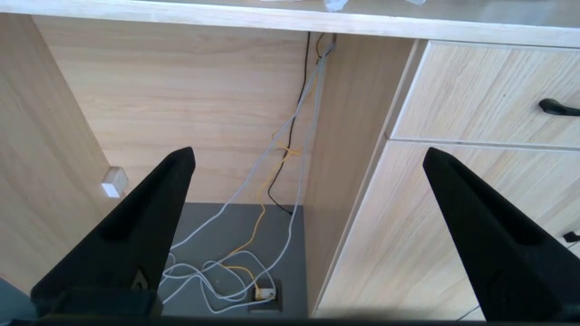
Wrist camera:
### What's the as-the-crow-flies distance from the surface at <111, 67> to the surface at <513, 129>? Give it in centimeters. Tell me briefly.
Straight line: 92.2 cm.

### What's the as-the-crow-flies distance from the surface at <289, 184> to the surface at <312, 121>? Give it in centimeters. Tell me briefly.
Straight line: 30.8 cm.

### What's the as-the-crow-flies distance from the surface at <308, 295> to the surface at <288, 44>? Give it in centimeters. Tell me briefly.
Straight line: 76.7 cm.

